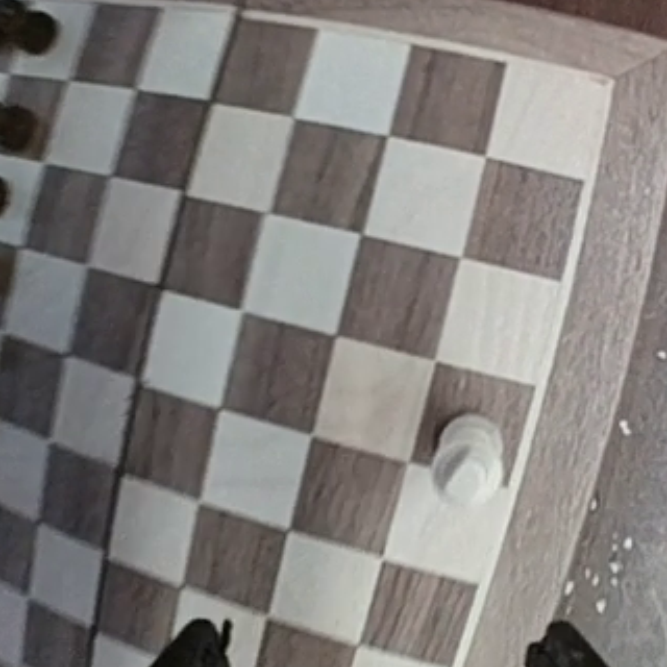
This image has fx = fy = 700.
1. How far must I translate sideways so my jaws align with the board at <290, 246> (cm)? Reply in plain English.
With respect to the gripper tips, the lateral displacement of the board at <290, 246> is 2.6 centimetres to the left.
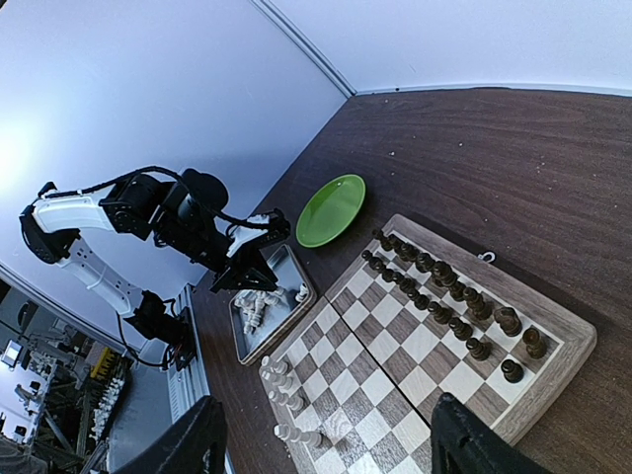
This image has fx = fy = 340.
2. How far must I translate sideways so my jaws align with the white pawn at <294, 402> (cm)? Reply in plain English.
With respect to the gripper tips, the lateral displacement of the white pawn at <294, 402> is 3.2 centimetres to the left.
